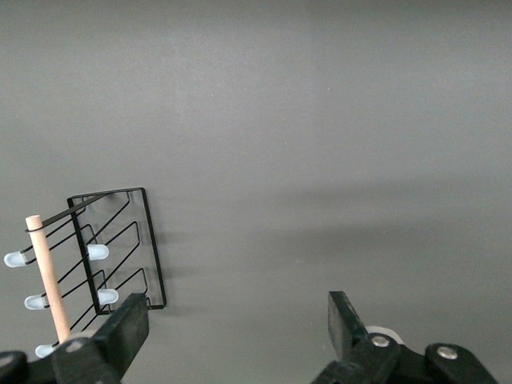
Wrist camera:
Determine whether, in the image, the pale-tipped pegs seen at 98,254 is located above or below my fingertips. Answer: The pale-tipped pegs seen at 98,254 appears above the fingertips in the image.
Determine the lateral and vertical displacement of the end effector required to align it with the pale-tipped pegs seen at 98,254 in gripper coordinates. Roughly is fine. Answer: Shift 20 centimeters left and 3 centimeters down.
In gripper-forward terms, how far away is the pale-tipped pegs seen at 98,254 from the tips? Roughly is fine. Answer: 23 centimeters from the fingertips.
